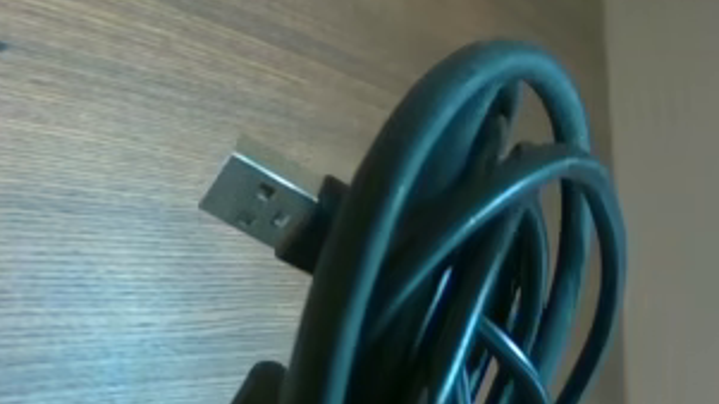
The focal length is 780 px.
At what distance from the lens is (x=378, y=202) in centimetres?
8.2

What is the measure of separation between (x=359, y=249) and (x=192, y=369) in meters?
0.297

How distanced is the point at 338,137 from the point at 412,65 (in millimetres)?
107

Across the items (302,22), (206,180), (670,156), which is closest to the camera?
(206,180)

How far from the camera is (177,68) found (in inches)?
14.03

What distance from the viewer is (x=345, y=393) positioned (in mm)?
82

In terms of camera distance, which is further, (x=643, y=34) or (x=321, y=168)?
(x=643, y=34)

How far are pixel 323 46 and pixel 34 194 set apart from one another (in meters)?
0.209

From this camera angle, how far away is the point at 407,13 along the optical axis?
0.531m

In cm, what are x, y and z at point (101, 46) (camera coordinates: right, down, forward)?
(-11.0, -6.6, 32.1)

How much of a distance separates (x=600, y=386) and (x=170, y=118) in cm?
59.6

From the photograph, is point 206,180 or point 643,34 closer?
point 206,180

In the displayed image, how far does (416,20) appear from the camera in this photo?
0.541m

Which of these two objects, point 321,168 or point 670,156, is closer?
point 321,168

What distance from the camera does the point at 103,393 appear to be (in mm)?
318

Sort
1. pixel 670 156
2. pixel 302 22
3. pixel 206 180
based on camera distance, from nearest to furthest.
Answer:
1. pixel 206 180
2. pixel 302 22
3. pixel 670 156

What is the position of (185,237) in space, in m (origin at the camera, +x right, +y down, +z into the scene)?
(-0.081, 0.016, 0.357)

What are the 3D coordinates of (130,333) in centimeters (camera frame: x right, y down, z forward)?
(-9.8, 5.5, 33.0)

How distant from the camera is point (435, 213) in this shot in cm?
9.0

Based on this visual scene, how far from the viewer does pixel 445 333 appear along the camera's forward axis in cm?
8.9

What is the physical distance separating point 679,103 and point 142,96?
0.690 metres

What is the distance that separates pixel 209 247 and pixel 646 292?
64.0 centimetres

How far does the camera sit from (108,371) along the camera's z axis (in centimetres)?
32.0
